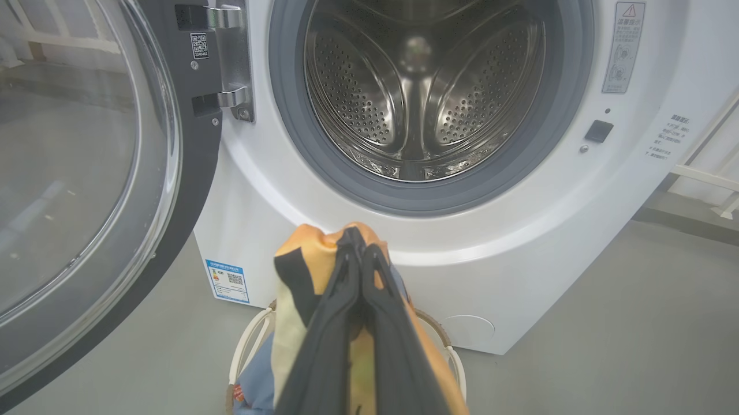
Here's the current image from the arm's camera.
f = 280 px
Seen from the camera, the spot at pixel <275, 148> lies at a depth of 35.3 cm.
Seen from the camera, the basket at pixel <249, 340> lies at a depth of 38.8 cm.
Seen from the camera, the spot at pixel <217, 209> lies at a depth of 39.8 cm.
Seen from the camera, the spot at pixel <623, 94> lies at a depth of 27.9 cm.
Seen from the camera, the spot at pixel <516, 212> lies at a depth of 37.1 cm.
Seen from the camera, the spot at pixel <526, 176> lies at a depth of 34.5 cm.
